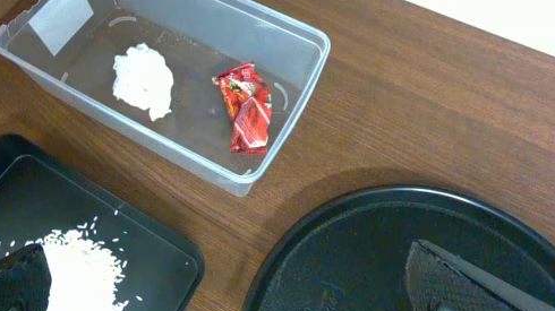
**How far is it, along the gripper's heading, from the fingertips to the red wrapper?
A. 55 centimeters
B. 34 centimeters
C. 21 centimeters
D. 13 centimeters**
B

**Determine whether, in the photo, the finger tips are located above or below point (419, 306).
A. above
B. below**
A

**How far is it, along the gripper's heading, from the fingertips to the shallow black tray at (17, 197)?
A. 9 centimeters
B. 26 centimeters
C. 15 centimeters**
B

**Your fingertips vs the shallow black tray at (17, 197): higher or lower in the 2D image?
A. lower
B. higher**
A

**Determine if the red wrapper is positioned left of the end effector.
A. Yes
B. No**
B

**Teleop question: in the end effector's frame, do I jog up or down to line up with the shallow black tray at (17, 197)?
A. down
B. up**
A

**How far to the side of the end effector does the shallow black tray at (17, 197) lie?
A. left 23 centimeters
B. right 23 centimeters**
A

